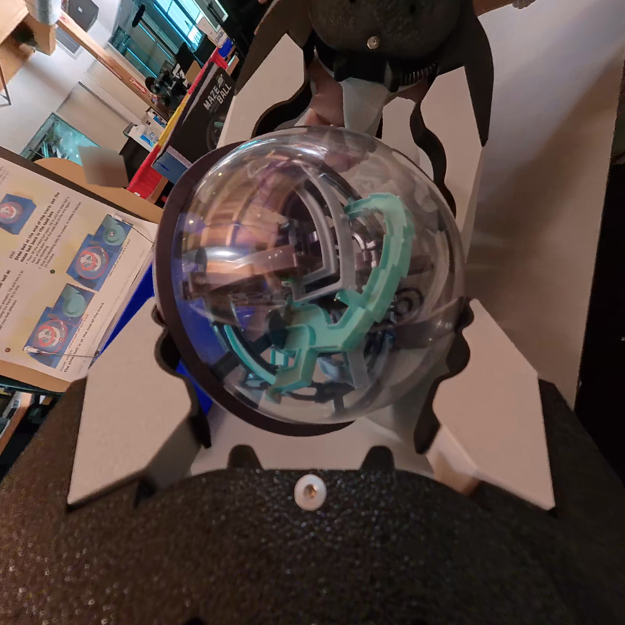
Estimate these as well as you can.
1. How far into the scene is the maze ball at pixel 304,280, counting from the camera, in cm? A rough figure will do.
About 9 cm.
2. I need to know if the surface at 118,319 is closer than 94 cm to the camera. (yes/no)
Yes.
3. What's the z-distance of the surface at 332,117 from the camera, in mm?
About 192 mm.
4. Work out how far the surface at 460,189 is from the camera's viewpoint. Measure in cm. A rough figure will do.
About 14 cm.
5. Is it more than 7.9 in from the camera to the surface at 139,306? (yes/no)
Yes.
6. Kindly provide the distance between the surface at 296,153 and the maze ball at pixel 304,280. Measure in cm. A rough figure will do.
About 5 cm.
